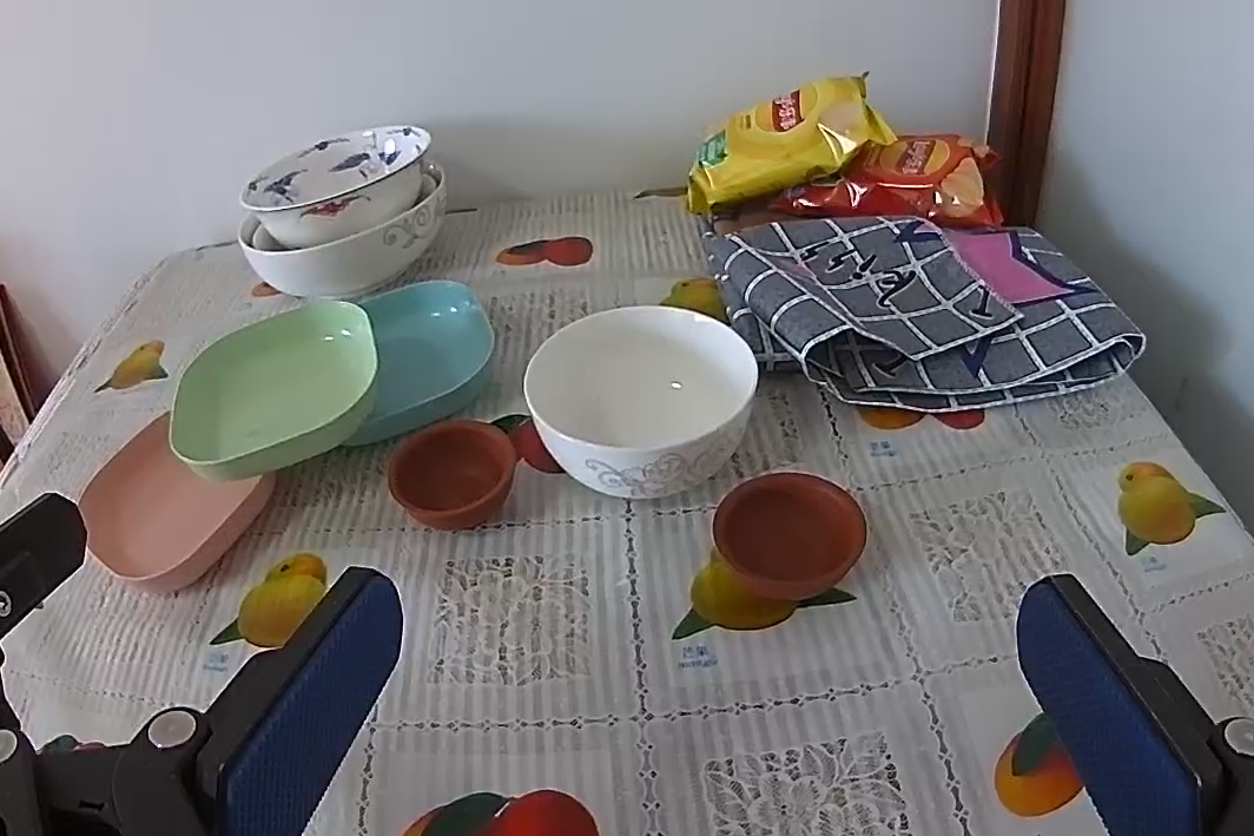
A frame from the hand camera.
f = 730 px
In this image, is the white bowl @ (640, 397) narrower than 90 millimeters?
No
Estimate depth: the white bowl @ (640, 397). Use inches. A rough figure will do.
17 inches
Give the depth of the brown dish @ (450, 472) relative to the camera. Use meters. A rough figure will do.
0.39 meters
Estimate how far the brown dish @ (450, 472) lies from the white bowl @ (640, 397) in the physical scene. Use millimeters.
119 millimeters
